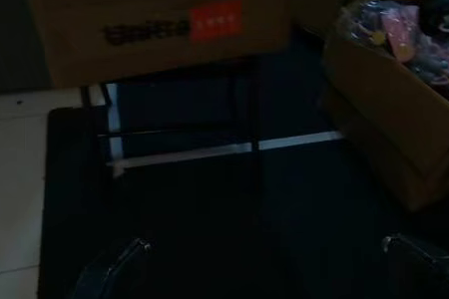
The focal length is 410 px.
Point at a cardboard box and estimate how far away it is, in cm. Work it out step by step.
Pixel: (129, 23)
Opposite edges: (37, 24), (290, 18)
Size in the image = √((290 - 37)² + (24 - 18)²) = 253 px
True size ≈ 44.3 cm
Depth = focal length · true size / size in the image = 410 · 44.3 / 253 = 71.8 cm
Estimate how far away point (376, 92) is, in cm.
103.2
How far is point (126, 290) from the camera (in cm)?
8.6
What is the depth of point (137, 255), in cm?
9.6
